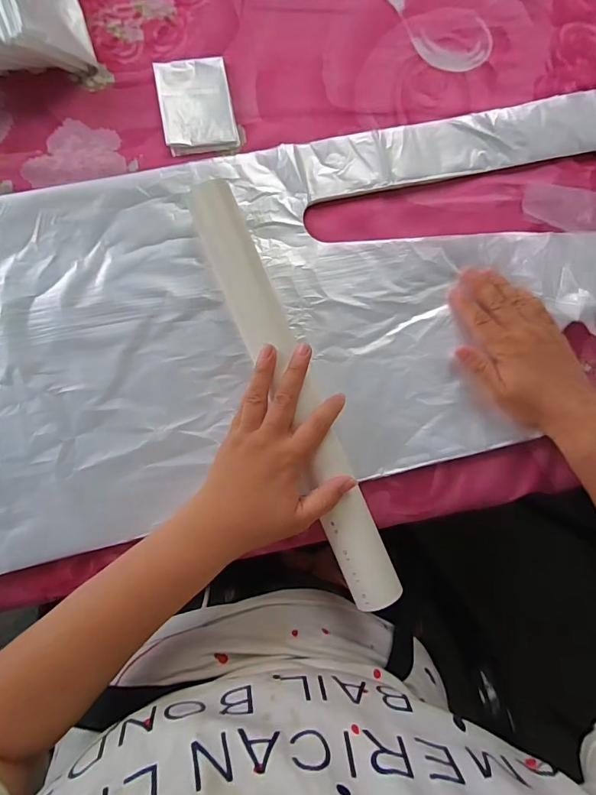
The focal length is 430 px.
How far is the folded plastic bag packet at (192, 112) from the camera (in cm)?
39.6
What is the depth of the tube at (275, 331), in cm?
35.9
